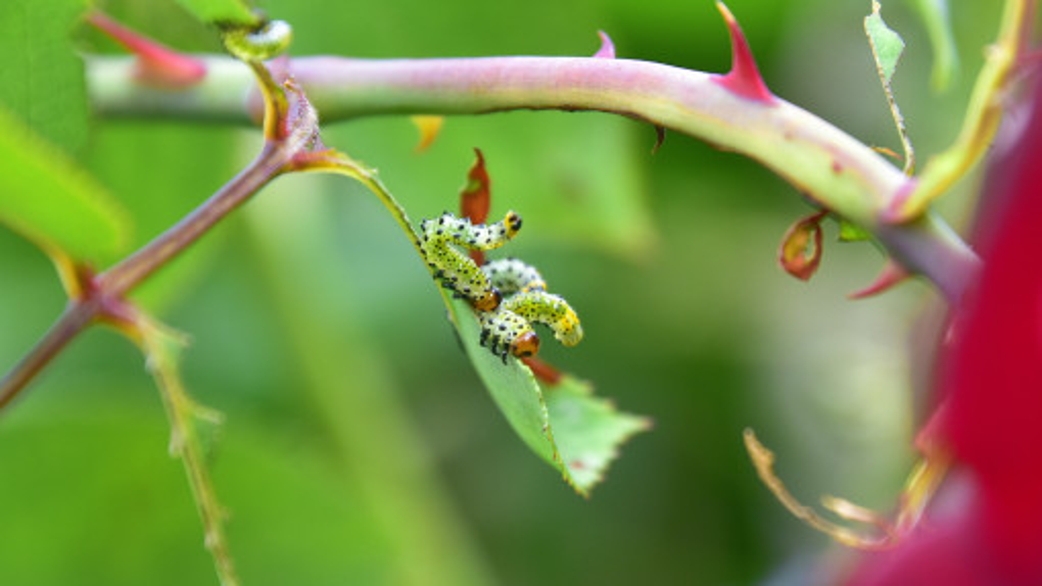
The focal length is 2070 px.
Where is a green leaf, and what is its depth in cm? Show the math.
Pixel: (550, 411)
Edge pixels: (446, 301), (609, 462)
Size in the image = √((609 - 446)² + (462 - 301)²) = 229 px
True size ≈ 3.1 cm
Depth = focal length × true size / size in the image = 2070 × 3.1 / 229 = 28.0 cm
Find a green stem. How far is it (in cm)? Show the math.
Pixel: (579, 88)
Edge pixels: (95, 58), (971, 254)
Size in the image = √((971 - 95)² + (254 - 58)²) = 898 px
True size ≈ 10.4 cm
Depth = focal length × true size / size in the image = 2070 × 10.4 / 898 = 24.0 cm
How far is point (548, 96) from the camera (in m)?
0.242
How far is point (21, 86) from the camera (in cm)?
28.7
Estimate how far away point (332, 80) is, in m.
0.274
